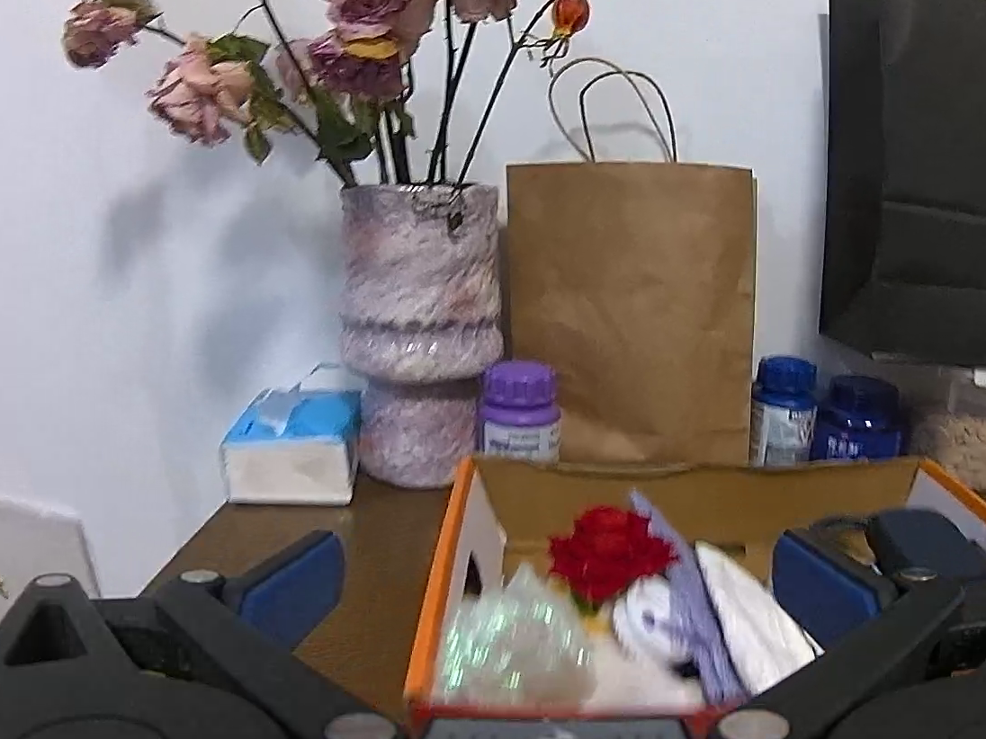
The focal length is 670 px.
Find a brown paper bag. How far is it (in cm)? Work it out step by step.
Position in the image: (631, 262)
Edges: (510, 311), (753, 311)
Apparent span = 753 - 510 = 243 px
True span: about 20.0 cm
Distance from the camera = focal length * true span / apparent span = 670 * 20.0 / 243 = 55.1 cm
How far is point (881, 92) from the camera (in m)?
0.447
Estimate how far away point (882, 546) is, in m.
0.317
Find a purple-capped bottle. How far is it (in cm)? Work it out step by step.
Position in the image: (516, 413)
Edges: (479, 409), (559, 412)
Apparent span = sqrt((559 - 479)^2 + (412 - 409)^2) = 80 px
True span: about 6.0 cm
Distance from the camera = focal length * true span / apparent span = 670 * 6.0 / 80 = 50.2 cm
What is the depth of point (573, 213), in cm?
52.1
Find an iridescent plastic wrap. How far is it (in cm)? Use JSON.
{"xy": [516, 644], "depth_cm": 22.9}
